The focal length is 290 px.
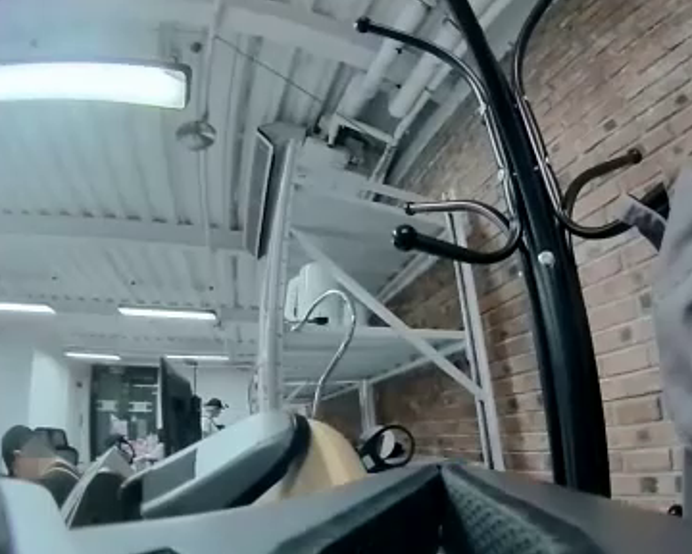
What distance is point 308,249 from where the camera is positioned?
776mm

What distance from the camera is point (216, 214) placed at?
2.639 m

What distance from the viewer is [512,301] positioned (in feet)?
2.595

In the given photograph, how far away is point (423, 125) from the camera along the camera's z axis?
1532mm

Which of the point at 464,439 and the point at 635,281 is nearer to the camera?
the point at 635,281

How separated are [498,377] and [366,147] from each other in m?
1.482

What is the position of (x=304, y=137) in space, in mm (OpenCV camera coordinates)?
(-269, -821, 1750)

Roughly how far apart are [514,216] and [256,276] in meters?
3.294

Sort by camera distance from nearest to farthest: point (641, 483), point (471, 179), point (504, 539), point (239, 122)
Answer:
point (504, 539) < point (641, 483) < point (471, 179) < point (239, 122)

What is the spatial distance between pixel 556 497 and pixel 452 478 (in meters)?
0.036

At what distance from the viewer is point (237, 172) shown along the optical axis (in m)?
2.225

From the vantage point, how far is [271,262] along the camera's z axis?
0.725 meters

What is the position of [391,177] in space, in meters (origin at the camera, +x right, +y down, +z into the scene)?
(0.259, -0.621, 1.804)

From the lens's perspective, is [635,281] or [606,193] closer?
[635,281]

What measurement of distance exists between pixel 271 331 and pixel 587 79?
3.603ft

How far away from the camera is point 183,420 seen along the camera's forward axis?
2.328 metres

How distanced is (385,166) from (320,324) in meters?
1.185

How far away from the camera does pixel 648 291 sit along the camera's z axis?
0.400 metres

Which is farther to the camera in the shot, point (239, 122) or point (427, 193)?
point (239, 122)

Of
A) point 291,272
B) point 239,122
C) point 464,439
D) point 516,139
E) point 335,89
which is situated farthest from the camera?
point 239,122

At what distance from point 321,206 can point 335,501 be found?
0.944 m

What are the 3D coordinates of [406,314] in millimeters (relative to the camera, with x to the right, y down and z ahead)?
(297, 185, 1430)

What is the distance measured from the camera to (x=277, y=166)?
1818 millimetres
